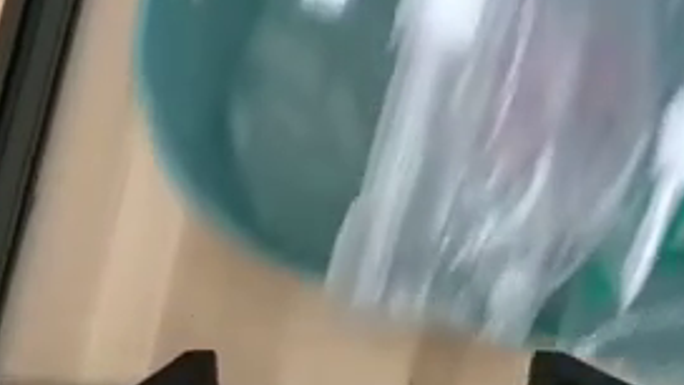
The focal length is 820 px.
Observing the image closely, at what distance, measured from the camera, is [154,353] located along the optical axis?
271 millimetres

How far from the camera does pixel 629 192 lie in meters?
0.158

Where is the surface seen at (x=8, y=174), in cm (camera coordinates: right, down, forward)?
(-11.0, -0.6, 26.2)

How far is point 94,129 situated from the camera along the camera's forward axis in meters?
0.280

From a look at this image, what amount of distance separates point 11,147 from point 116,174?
1.42 inches

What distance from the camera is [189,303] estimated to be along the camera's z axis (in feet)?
0.904

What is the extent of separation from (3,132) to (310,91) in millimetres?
103

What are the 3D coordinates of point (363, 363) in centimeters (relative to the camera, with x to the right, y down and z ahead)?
(0.7, 6.0, 28.3)

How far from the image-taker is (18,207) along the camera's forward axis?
267mm

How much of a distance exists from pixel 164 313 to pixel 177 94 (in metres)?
0.112

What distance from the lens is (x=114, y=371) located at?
0.268 meters

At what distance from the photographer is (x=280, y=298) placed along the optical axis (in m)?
0.281

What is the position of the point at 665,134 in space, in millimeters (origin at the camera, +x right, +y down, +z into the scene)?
(61, -11, 160)

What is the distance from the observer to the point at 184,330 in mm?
274

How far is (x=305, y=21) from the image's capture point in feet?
0.889
